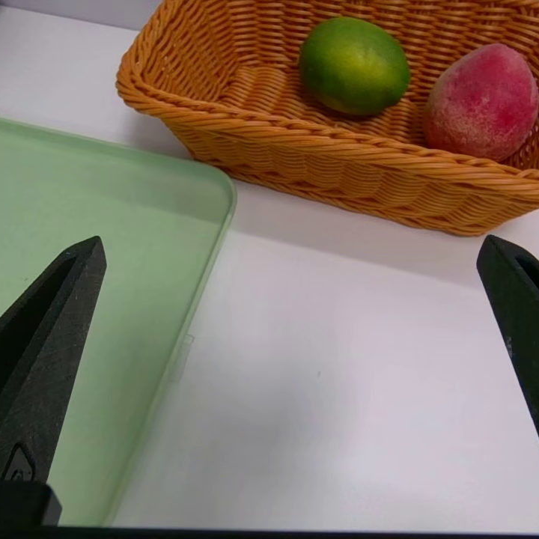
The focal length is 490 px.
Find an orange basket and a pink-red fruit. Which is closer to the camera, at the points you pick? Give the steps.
Orange basket: pixel (209, 64), depth ~ 38.5 cm
Pink-red fruit: pixel (485, 96), depth ~ 30.6 cm
Comparison: 30.6 < 38.5
Answer: pink-red fruit
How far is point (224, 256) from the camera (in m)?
0.33
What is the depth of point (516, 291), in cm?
10.2
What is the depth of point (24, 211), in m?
0.34
